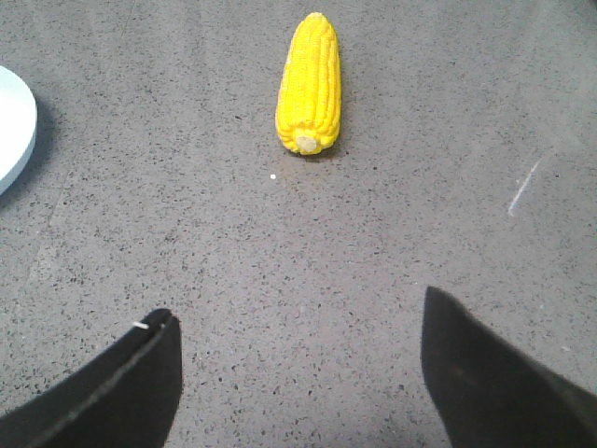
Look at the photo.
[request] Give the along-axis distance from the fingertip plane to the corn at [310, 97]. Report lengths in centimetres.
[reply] Roughly 26.4 centimetres
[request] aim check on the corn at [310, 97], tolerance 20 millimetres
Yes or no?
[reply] No
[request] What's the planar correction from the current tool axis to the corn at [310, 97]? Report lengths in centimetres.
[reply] Right 0.6 centimetres / up 3.0 centimetres
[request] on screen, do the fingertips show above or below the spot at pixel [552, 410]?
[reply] Above
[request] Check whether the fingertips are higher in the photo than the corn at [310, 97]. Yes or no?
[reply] No
